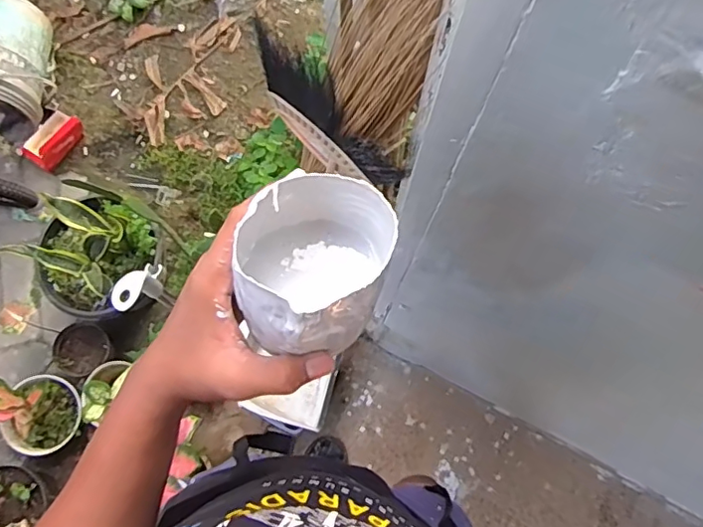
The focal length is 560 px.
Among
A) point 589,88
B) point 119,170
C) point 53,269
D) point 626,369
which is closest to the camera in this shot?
point 589,88

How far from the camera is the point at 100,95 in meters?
1.835

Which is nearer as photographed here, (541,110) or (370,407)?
(541,110)

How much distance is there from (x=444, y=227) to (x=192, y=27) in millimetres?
1545

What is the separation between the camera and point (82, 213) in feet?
4.478

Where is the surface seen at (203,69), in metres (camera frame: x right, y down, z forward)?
(-0.496, -0.649, 1.836)

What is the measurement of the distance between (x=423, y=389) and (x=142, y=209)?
1.016m

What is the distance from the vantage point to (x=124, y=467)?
370mm

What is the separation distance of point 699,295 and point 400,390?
0.759m

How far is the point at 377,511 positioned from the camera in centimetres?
39.7

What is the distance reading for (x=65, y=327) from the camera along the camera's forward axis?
153.5 centimetres

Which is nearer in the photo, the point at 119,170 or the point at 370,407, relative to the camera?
the point at 370,407

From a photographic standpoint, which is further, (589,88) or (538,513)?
(538,513)

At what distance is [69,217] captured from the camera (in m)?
1.367

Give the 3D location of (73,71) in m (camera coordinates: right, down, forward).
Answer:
(-0.932, -0.644, 1.807)

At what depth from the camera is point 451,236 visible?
0.720 metres

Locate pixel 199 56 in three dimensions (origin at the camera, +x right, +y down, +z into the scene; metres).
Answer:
(-0.510, -0.694, 1.839)

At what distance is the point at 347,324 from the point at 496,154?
0.275 metres

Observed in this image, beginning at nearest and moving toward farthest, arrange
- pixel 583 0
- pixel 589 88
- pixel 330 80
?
1. pixel 583 0
2. pixel 589 88
3. pixel 330 80

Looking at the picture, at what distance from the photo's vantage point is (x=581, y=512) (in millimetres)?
1465

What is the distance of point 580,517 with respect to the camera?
1.463 meters

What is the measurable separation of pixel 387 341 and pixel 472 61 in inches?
43.17

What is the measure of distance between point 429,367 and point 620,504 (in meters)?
0.585
